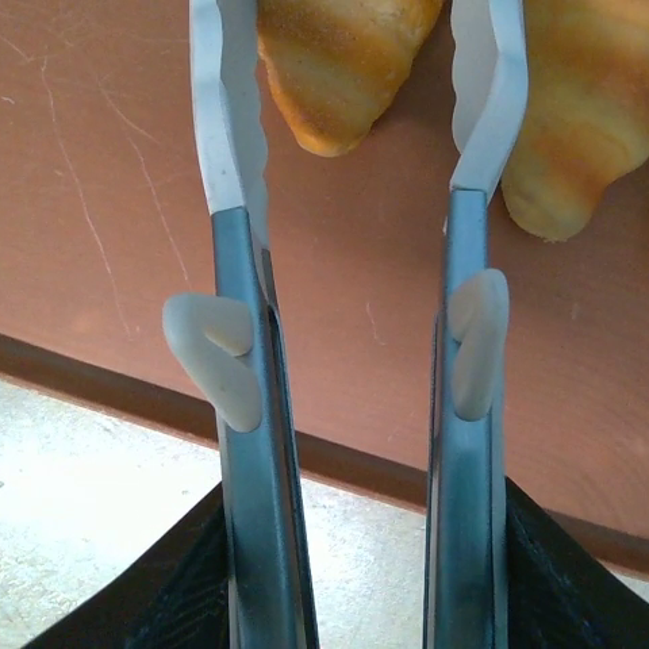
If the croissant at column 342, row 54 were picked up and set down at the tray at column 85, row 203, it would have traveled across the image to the left.
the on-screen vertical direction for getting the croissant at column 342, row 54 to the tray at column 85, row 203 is down
